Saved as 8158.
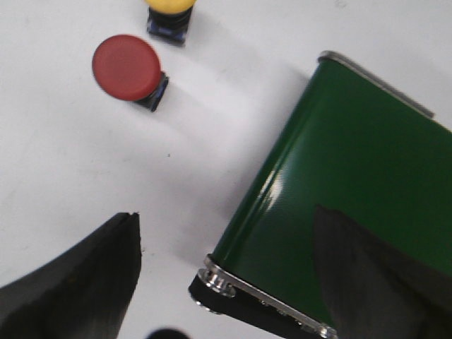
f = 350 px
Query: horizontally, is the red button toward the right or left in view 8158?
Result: left
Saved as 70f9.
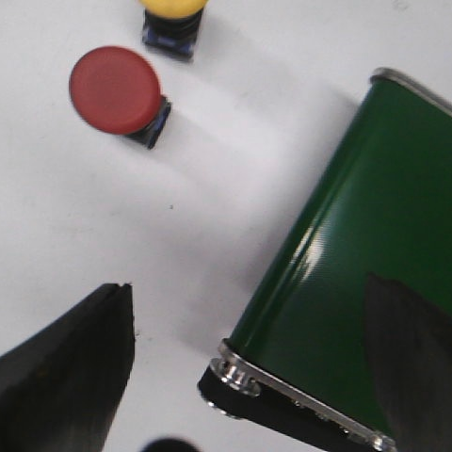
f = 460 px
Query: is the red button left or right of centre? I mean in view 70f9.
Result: left
